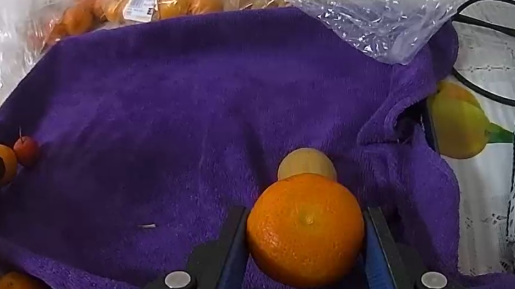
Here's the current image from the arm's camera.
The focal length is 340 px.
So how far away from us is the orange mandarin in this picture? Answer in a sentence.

The picture puts the orange mandarin at a depth of 101 mm.

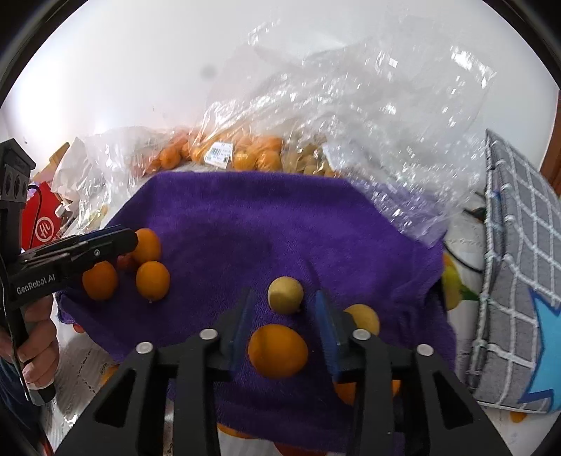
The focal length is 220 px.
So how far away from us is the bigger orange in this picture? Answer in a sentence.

The picture puts the bigger orange at a depth of 103 mm.

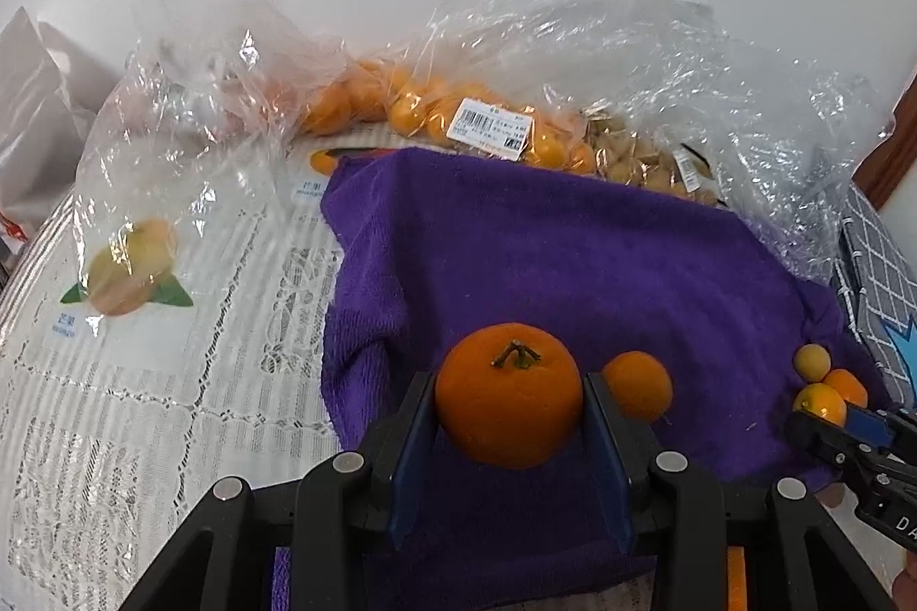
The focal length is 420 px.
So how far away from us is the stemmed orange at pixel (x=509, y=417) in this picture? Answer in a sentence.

The picture puts the stemmed orange at pixel (x=509, y=417) at a depth of 99 mm.

